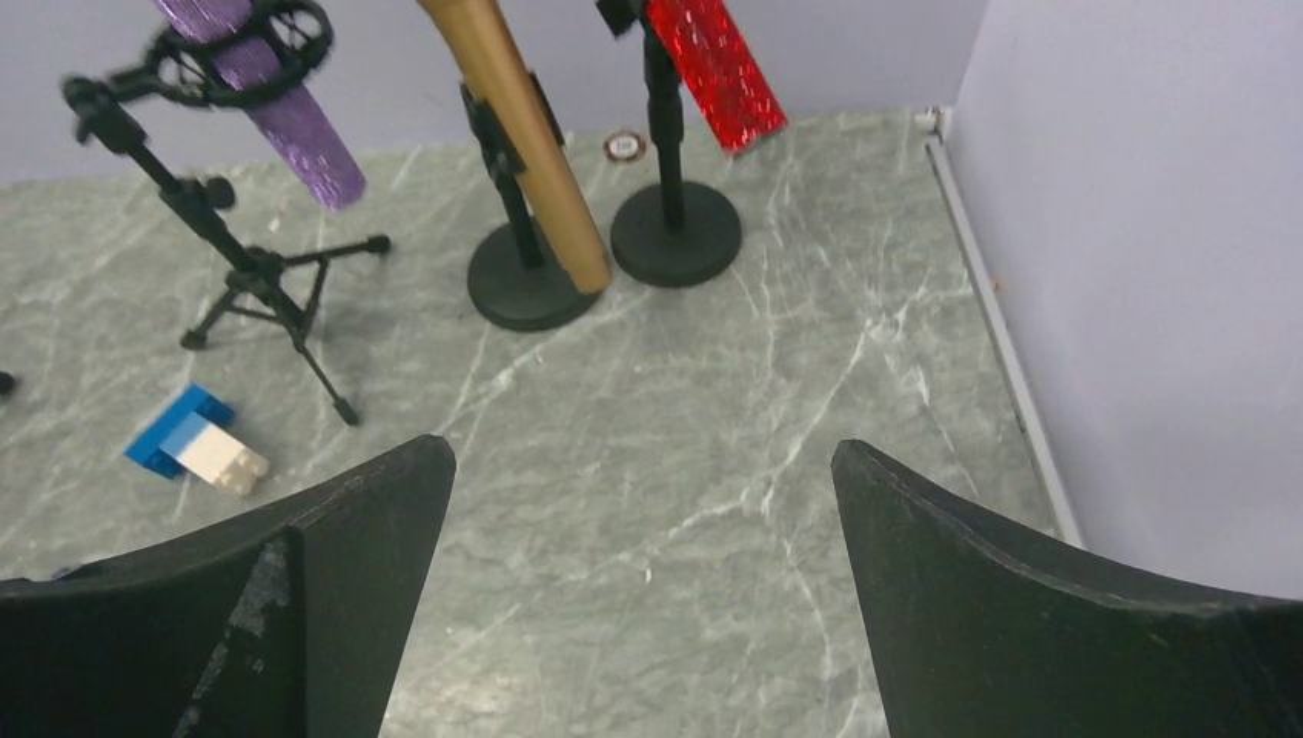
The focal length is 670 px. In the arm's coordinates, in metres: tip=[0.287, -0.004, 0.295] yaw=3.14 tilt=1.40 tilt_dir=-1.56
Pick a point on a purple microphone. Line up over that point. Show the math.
Purple microphone: at (291, 122)
Spot straight below the gripper: (699, 644)
Offset right in the picture ~ -0.230 m
Offset up in the picture ~ 0.271 m
Picture right, in the arm's axes = (cos(yaw), sin(yaw)) = (cos(3.14), sin(3.14)) = (-1.000, 0.002)
Picture up, in the arm's axes = (-sin(yaw), cos(yaw)) = (-0.002, -1.000)
Move = offset right * picture right + offset up * picture up = -0.230 * (-1.000, 0.002) + 0.271 * (-0.002, -1.000) = (0.229, -0.271) m
New position = tip + move = (0.287, -0.004) + (0.229, -0.271) = (0.516, -0.275) m
Length of the move = sqrt(0.229**2 + (-0.271)**2) = 0.355 m
Lined up to begin with (within 0.02 m)? 0.355 >= 0.02, so no
